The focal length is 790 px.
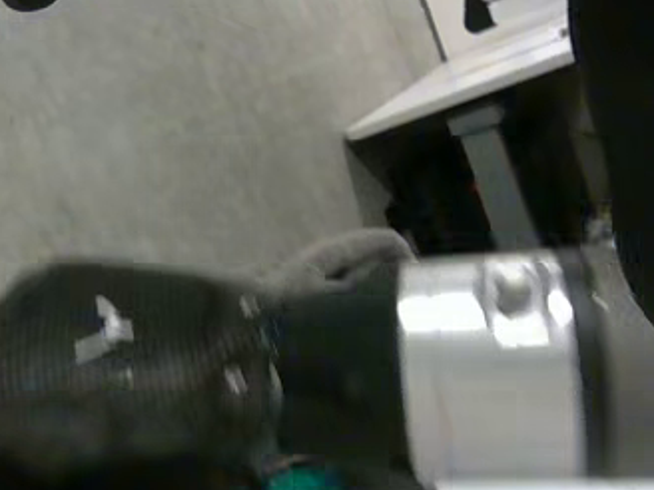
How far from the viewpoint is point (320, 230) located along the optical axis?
155.4cm

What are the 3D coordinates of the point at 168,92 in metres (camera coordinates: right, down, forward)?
(-0.247, -0.237, 1.198)

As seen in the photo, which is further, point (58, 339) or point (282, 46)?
point (282, 46)

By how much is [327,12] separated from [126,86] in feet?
2.984

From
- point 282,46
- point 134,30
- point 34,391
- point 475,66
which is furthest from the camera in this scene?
point 475,66

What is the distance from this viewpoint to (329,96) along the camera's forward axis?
5.806ft

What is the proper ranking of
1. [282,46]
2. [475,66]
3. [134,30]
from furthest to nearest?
[475,66] → [282,46] → [134,30]

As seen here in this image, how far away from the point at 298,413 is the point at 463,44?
2.622 m

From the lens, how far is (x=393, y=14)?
2.387 m

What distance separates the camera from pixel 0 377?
19.9cm

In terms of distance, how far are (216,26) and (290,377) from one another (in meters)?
1.251

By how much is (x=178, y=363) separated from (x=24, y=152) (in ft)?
2.530

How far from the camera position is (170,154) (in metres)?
1.163

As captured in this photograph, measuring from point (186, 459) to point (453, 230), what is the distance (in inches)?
67.31

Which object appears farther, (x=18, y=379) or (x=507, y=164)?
(x=507, y=164)

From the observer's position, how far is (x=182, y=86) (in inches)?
48.67

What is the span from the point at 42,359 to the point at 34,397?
1.2 cm

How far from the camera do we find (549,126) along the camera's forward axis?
2001 millimetres

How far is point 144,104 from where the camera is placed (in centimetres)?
113.5

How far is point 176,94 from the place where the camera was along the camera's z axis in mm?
1219

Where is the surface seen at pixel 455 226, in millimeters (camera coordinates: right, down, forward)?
(298, -45, 1869)

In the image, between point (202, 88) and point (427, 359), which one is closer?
point (427, 359)

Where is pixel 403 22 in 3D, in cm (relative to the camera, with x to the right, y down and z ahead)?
(23.7, -69.8, 247.3)
